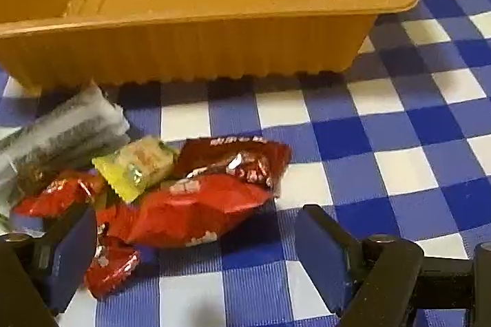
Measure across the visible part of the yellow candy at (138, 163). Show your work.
Real size ≈ 3.7 cm
Edge pixels: (107, 184), (167, 144)
Apparent size = √((167 − 107)² + (184 − 144)²) = 72 px
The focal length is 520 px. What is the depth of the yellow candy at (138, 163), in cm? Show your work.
Depth = focal length × real size / apparent size = 520 × 3.7 / 72 = 26.7 cm
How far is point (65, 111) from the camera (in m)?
0.28
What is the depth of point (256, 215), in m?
0.23
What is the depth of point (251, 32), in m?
0.27
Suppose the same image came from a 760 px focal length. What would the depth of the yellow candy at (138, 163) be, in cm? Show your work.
Depth = focal length × real size / apparent size = 760 × 3.7 / 72 = 39.1 cm
